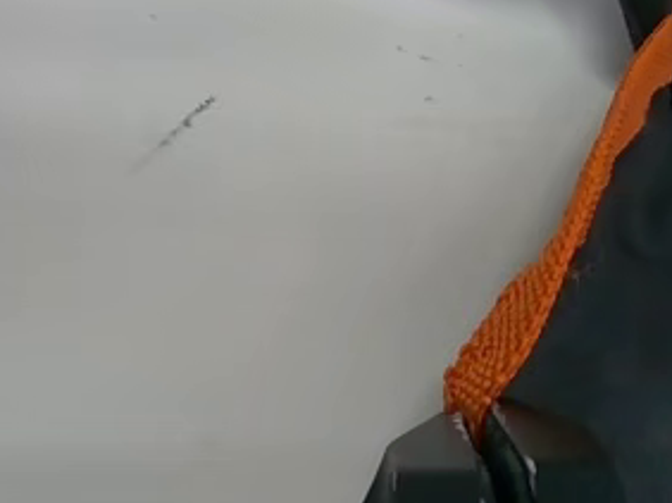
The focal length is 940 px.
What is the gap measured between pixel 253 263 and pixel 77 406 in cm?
3.1

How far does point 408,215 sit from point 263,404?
37mm

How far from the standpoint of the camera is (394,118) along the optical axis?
149 millimetres

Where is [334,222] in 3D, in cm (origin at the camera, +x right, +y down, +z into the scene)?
(0.0, -0.4, 13.3)

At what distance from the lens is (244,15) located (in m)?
0.157

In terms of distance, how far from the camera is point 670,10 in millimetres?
177

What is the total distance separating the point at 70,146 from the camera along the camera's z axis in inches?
5.28

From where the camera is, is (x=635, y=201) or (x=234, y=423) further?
(x=635, y=201)

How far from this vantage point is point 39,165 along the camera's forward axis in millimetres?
131

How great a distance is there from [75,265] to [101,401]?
0.020 meters

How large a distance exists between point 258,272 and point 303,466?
2.8cm

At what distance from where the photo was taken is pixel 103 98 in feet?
0.461

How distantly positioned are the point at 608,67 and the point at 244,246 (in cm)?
7.8

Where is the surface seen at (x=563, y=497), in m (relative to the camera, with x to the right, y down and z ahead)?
(0.017, 0.018, 0.068)

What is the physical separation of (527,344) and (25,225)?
6.9 cm

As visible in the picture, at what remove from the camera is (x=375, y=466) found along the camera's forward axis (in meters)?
0.112

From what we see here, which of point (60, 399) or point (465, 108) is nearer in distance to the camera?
point (60, 399)

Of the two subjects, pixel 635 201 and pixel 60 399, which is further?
pixel 635 201

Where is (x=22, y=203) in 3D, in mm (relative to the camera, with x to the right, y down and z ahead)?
(-41, -6, 127)

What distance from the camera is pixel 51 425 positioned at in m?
0.108

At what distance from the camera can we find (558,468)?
0.072 meters
